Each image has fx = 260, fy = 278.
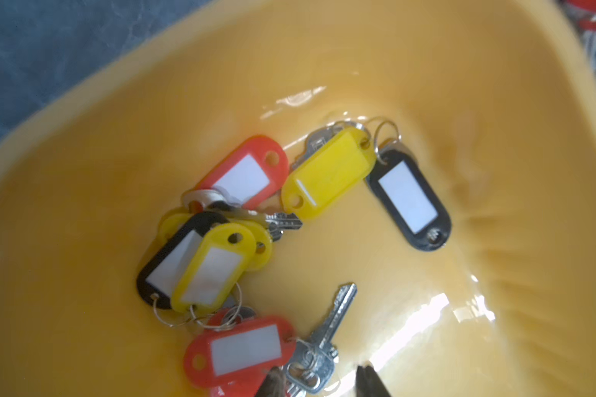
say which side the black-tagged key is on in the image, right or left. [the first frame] right
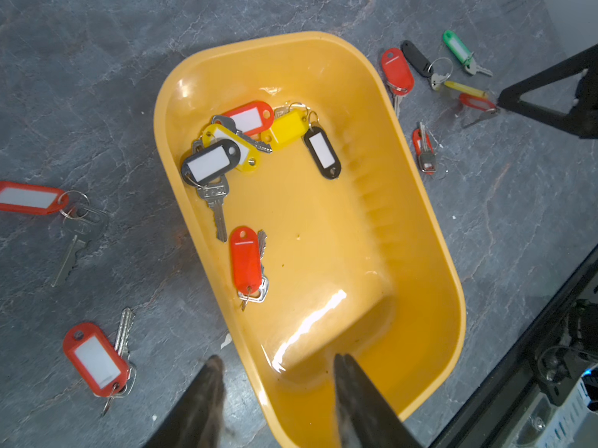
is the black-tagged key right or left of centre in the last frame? right
